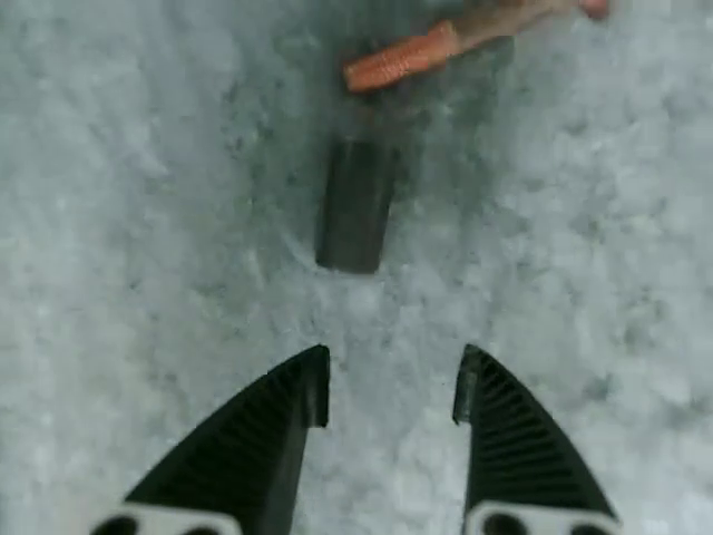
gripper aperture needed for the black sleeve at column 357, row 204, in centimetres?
approximately 2 cm
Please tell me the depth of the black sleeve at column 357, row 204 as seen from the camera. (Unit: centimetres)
approximately 13 cm
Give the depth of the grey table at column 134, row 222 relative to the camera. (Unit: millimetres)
approximately 141 mm
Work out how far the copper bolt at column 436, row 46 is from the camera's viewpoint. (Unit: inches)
approximately 5 in
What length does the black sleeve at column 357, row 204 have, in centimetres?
approximately 4 cm
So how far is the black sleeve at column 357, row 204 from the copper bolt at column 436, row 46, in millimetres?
approximately 45 mm
